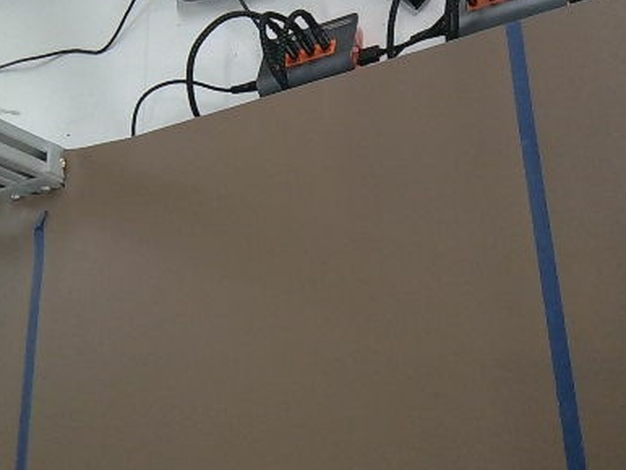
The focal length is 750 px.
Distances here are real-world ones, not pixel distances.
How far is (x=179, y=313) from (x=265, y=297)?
71mm

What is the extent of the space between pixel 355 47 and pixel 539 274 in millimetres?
283

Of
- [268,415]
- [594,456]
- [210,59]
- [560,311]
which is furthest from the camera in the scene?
[210,59]

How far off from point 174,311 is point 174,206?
3.12 inches

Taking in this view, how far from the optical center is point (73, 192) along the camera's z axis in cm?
61.8

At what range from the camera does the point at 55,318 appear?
593 millimetres

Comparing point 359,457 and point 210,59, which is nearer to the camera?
point 359,457

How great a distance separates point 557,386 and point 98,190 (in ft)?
1.258

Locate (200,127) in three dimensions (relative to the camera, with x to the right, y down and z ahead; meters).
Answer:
(-0.085, -0.082, 0.571)

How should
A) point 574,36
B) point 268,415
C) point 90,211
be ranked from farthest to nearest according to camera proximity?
point 90,211, point 268,415, point 574,36

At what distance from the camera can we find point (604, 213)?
41.0 cm

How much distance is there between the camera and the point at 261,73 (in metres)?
0.646

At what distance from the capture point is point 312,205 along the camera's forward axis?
50.5 cm

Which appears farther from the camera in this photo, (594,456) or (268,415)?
(268,415)

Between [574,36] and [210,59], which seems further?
[210,59]

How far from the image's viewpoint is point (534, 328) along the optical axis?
16.26 inches

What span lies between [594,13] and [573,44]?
23 mm

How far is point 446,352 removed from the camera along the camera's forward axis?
434 mm

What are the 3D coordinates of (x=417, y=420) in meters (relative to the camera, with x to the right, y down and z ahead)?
(0.060, 0.106, 0.433)

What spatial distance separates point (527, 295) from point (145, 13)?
54.9 centimetres

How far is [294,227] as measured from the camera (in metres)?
0.508

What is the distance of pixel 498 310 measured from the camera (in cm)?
42.5

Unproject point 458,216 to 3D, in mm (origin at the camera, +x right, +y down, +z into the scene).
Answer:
(88, -11, 452)
